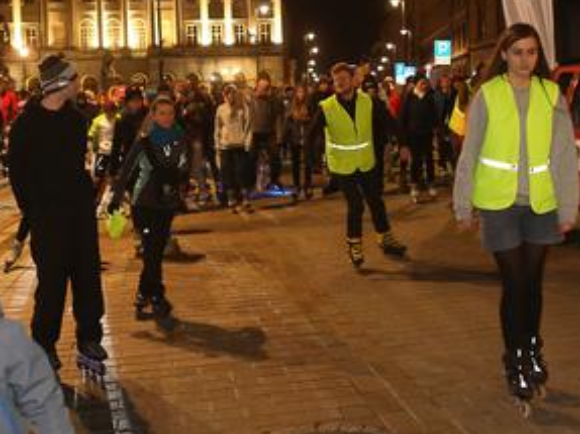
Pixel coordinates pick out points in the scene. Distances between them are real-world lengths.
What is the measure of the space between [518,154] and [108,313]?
4096 mm

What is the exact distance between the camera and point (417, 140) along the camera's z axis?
53.3 ft

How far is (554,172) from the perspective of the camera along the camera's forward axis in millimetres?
5386

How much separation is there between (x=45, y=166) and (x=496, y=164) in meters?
2.55

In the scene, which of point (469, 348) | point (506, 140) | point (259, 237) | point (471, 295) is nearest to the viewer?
point (506, 140)

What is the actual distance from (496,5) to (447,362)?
181ft

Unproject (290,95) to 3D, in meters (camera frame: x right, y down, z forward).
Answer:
(0.00, -2.67, 22.06)

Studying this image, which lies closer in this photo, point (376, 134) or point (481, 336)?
point (481, 336)

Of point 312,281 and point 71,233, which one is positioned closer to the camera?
point 71,233

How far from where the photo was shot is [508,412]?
17.4ft

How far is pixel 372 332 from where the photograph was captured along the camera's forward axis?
23.6 ft

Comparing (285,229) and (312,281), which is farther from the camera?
(285,229)

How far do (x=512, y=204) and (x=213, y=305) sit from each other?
3.60 meters

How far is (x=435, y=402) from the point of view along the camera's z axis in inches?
218

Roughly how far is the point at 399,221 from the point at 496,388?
728 cm

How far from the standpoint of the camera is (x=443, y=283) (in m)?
8.81

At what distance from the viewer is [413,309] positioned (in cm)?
786

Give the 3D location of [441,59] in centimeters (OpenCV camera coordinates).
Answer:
(763, -793, 5010)

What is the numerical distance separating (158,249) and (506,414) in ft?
11.3

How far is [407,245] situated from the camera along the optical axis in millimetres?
10970

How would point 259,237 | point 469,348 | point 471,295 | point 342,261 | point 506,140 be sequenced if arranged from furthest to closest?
1. point 259,237
2. point 342,261
3. point 471,295
4. point 469,348
5. point 506,140

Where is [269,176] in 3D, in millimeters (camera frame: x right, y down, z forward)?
(-376, -768, 18959)

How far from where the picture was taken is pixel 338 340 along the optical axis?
23.0ft
